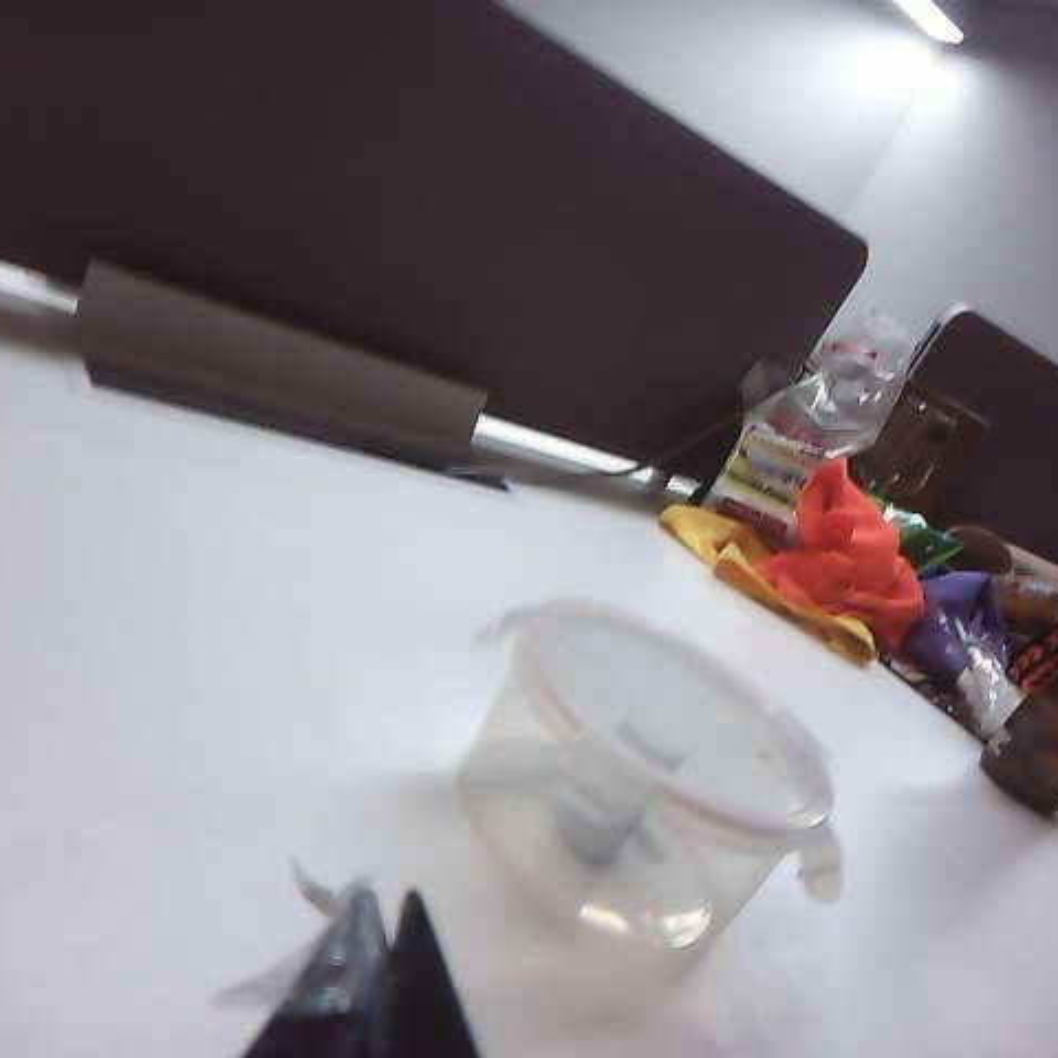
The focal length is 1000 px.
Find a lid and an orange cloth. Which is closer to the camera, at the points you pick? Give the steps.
Lid: at (624, 684), depth ≈ 50.5 cm
Orange cloth: at (849, 567), depth ≈ 101.0 cm
Depths: 50.5 < 101.0
Closer to the camera: lid
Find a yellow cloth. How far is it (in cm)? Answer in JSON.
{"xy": [717, 538], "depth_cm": 104.4}
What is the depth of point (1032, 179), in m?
2.581
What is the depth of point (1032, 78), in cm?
263.7
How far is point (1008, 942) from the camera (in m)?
0.595
